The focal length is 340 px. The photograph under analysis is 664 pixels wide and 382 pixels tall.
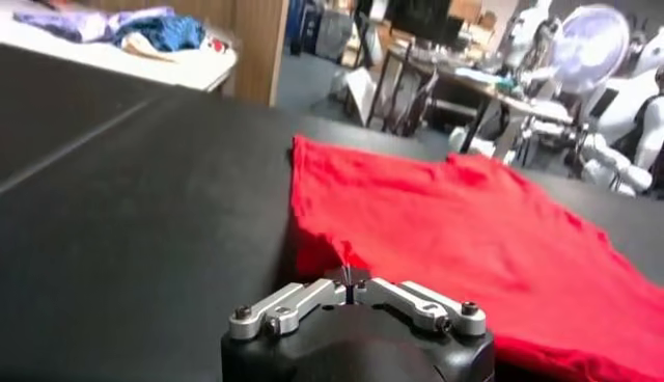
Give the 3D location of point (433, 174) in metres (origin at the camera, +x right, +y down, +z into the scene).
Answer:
(0.168, -0.029, 0.571)

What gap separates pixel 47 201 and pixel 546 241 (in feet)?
1.932

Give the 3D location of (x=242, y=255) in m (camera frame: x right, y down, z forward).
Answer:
(-0.083, 0.058, 0.313)

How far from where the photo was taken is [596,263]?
1.494ft

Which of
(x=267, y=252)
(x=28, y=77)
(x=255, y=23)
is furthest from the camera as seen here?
(x=255, y=23)

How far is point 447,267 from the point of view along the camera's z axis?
14.26 inches

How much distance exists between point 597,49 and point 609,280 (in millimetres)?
1527

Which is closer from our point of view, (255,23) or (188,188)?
(188,188)

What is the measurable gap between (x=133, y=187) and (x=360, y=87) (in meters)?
3.140

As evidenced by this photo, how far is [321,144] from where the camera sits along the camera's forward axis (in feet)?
1.798

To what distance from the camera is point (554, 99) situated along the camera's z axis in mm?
1744

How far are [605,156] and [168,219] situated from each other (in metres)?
1.871

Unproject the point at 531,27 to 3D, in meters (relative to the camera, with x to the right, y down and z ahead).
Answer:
(1.475, -1.217, 2.500)

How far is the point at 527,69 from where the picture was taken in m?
2.657

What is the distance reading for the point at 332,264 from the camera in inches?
11.55

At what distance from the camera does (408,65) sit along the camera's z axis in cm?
232.7

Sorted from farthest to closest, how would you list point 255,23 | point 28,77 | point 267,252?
1. point 255,23
2. point 28,77
3. point 267,252

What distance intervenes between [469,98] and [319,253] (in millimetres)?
4069

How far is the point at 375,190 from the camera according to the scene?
0.482m

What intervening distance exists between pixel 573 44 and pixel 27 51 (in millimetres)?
1907

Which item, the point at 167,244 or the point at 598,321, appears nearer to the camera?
the point at 167,244

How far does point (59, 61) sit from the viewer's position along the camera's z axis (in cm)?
61.1

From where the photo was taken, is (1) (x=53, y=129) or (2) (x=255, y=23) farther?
(2) (x=255, y=23)
